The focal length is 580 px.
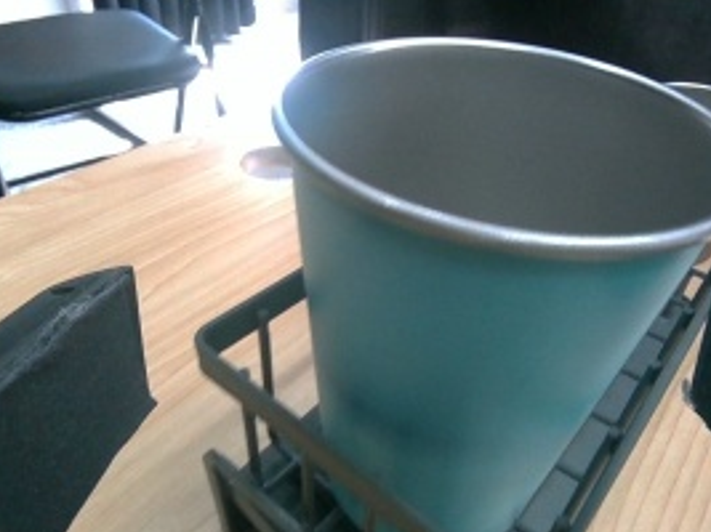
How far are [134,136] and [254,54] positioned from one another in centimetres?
75.0

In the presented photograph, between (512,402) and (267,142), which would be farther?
(267,142)

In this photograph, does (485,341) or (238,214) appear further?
(238,214)

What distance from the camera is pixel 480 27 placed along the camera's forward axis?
140.2cm

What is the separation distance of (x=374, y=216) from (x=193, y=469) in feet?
0.586

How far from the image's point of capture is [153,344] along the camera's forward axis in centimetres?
27.5

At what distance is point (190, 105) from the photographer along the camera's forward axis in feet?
5.109

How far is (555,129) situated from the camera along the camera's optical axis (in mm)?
142

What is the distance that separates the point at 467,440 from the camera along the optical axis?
0.354 ft

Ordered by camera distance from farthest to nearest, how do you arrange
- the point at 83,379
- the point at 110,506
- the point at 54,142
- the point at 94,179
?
1. the point at 54,142
2. the point at 94,179
3. the point at 110,506
4. the point at 83,379

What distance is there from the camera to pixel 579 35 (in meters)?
1.235

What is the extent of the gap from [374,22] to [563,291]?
57.93 inches

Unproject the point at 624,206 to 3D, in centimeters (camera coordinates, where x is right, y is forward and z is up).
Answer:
(6.1, 12.9, 1.4)

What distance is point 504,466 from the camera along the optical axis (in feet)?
0.382

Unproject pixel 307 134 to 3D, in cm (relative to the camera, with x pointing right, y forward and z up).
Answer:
(-1.0, 12.3, 2.8)

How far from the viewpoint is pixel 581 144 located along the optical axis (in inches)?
5.43

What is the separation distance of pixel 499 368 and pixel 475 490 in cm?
4.3

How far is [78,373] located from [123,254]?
0.903 feet

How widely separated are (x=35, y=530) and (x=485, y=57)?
5.21 inches

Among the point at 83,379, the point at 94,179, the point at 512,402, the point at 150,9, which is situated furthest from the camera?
the point at 150,9

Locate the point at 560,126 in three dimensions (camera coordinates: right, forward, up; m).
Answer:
(0.050, 0.141, 0.034)

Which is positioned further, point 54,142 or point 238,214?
point 54,142

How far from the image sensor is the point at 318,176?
0.087m
